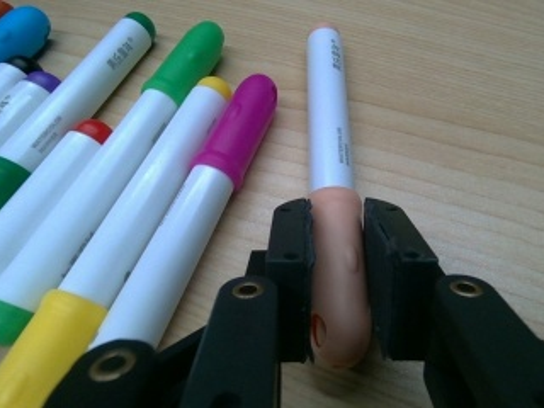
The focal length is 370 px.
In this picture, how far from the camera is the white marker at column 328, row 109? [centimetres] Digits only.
12.0

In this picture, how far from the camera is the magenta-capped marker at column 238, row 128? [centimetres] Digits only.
12.8

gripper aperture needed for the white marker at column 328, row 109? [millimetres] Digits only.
13

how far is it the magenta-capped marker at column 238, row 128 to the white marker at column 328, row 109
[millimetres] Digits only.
32

